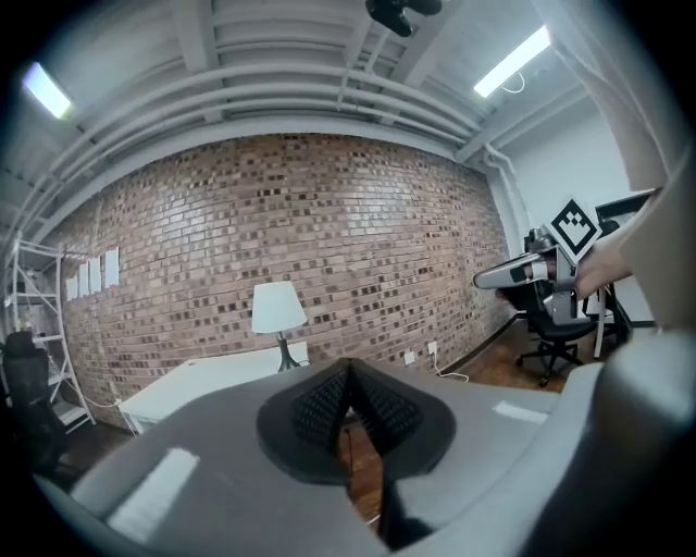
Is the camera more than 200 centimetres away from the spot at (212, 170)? no
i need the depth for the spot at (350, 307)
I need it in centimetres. 109.7
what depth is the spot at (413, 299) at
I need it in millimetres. 1256
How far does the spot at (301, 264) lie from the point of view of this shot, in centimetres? 102.6
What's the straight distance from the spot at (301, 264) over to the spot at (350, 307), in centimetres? 42.9
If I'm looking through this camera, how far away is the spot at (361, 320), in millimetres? 1112
